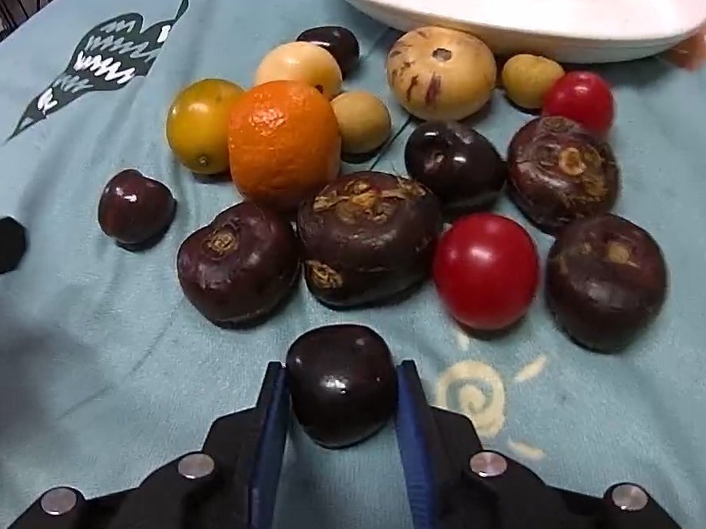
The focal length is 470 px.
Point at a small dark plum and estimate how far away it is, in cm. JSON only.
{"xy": [341, 397], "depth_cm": 11.2}
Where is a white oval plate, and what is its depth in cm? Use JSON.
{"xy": [581, 8], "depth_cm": 23.2}
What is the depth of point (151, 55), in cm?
28.4
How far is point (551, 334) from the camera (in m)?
0.131
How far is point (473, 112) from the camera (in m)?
0.184
